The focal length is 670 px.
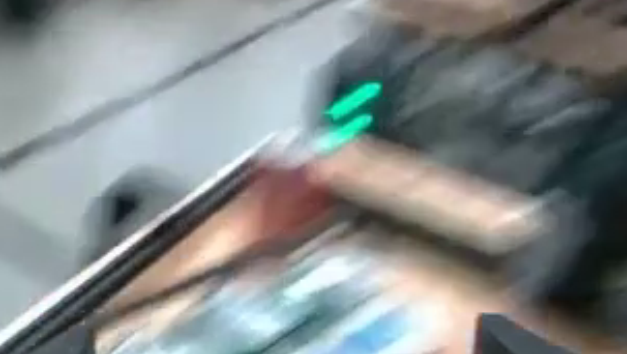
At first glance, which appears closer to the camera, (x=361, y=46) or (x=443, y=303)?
(x=443, y=303)

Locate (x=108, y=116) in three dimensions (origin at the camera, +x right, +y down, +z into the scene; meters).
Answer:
(-0.877, -0.258, 2.794)

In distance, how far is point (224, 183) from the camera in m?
0.76

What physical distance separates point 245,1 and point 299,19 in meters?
0.39

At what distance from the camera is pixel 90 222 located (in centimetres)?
211.3

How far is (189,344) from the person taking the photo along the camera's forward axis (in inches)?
12.76

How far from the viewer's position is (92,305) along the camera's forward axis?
557 mm

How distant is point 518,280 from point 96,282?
42.6 centimetres

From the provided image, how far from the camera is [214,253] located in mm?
664

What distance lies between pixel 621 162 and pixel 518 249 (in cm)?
15.7

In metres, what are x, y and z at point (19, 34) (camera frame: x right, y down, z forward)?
(-1.551, -0.762, 3.407)

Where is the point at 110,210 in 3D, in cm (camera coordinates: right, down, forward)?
(-21.3, 3.4, 67.9)

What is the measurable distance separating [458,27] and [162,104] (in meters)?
1.63

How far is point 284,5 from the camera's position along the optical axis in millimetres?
4602

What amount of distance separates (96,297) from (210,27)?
3.54 metres

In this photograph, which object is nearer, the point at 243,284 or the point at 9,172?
the point at 243,284

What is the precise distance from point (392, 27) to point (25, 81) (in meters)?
1.89

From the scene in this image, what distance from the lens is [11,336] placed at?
1.598 ft

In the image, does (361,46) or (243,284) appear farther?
(361,46)

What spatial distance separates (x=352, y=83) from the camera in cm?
228.5

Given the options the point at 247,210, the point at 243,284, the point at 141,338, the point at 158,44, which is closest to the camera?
the point at 141,338

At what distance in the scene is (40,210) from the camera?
211.6 centimetres

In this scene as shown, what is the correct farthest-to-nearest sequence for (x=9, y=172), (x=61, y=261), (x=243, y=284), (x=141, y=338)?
1. (x=9, y=172)
2. (x=61, y=261)
3. (x=243, y=284)
4. (x=141, y=338)
